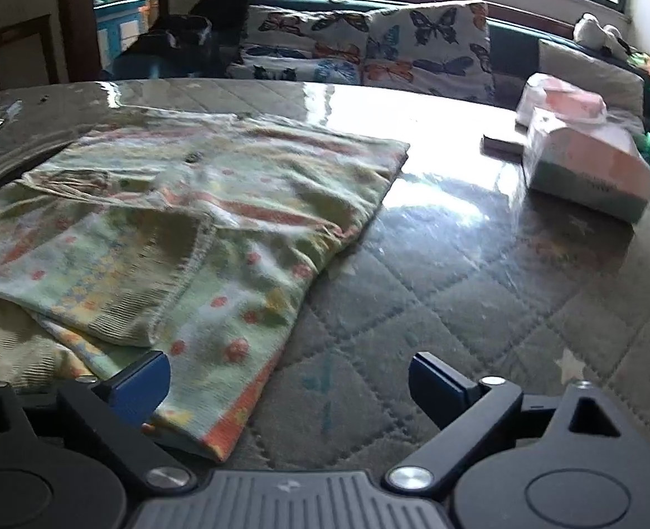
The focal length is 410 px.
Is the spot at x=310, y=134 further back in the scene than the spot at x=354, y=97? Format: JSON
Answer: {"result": false}
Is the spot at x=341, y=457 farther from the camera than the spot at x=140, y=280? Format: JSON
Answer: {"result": false}
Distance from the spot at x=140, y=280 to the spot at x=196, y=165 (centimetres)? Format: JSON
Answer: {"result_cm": 15.6}
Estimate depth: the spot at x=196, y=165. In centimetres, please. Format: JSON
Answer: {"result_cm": 32.8}
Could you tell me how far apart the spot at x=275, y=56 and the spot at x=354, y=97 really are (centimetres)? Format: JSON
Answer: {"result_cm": 137.6}
